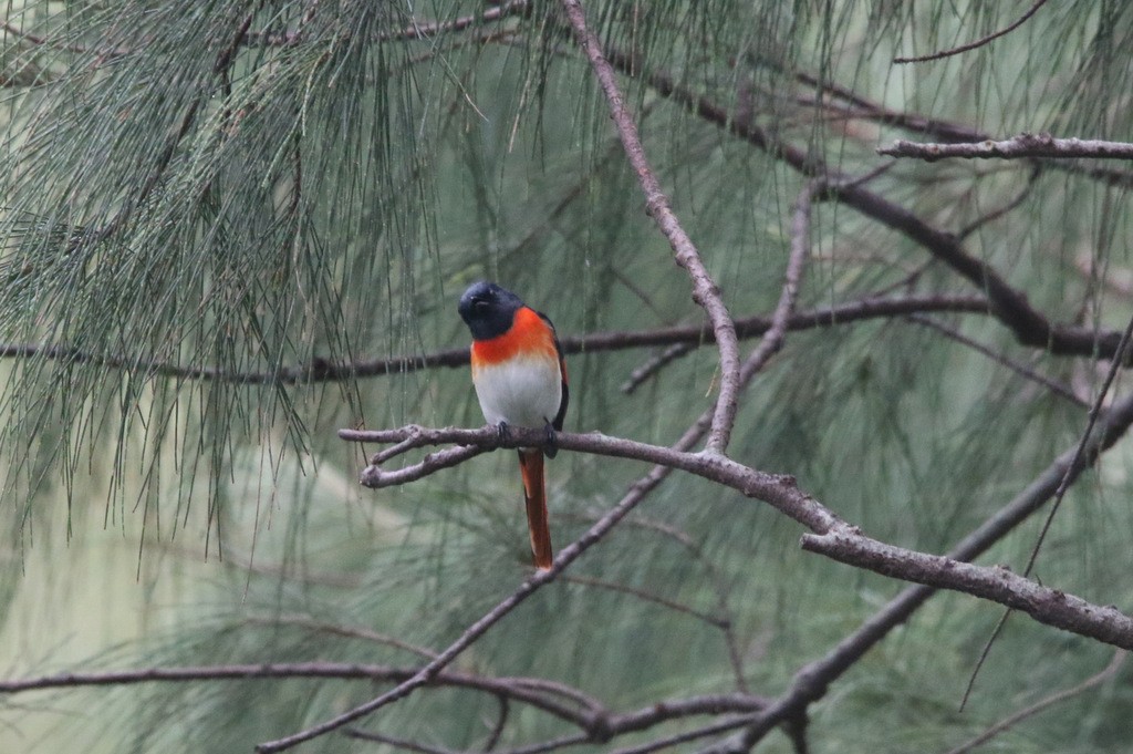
Checking: how far is the bird at [519, 386] from my camera right now?
1.030m
Depth of the surface at [221, 140] from the viewer?
0.729m
How do the surface at [501, 241] and the surface at [353, 9] compare, which is closer to the camera?
The surface at [353, 9]
